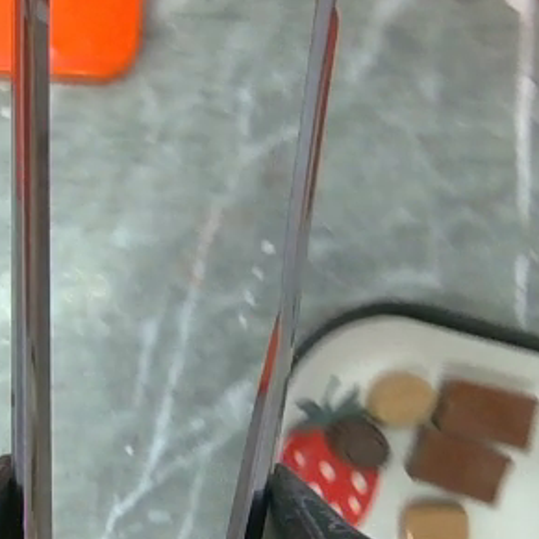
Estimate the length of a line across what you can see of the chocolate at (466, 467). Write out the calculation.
True size ≈ 3.7 cm
Edges: (413, 448), (502, 480)
Apparent size = sqrt((502 - 413)^2 + (480 - 448)^2) = 95 px
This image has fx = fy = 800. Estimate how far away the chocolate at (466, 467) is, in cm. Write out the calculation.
Depth = focal length * true size / apparent size = 800 * 3.7 / 95 = 31.2 cm
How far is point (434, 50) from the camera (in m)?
0.304
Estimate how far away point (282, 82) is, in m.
0.303
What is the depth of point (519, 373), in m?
0.309
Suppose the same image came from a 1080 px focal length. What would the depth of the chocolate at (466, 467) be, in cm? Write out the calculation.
Depth = focal length * true size / apparent size = 1080 * 3.7 / 95 = 42.1 cm
